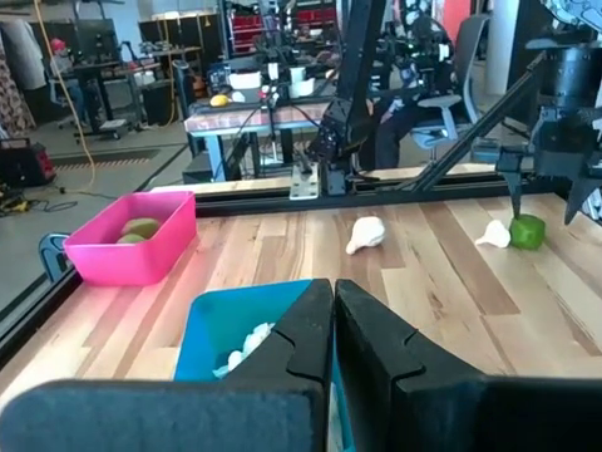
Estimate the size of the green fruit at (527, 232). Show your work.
Actual size ≈ 4.3 cm
Edge pixels: (527, 215), (527, 249)
Apparent size = 249 - 215 = 34 px
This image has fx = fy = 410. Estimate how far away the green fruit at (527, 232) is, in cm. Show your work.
Distance = focal length · actual size / apparent size = 410 · 4.3 / 34 = 51.9 cm
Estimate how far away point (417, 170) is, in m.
0.807
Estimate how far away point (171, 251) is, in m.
0.564
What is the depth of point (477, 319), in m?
0.414
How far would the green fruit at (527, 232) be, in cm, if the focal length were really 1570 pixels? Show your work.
Distance = focal length · actual size / apparent size = 1570 · 4.3 / 34 = 198.6 cm
